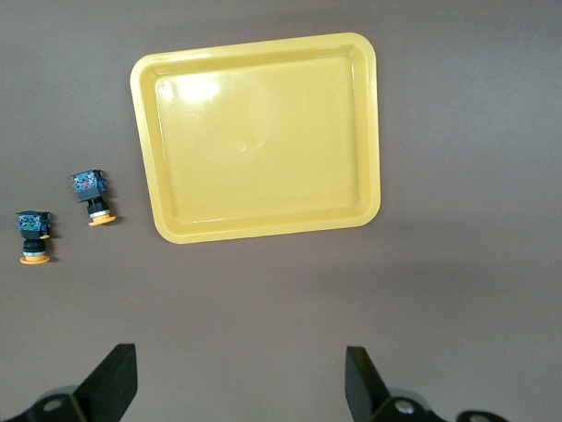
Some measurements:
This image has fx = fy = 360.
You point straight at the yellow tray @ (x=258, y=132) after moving 0.1 cm to the right and 15.1 cm up.
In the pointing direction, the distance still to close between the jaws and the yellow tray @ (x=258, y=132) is 38.0 cm.
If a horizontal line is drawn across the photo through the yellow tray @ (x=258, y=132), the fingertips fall below it.
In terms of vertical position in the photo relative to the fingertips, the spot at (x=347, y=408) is further down.
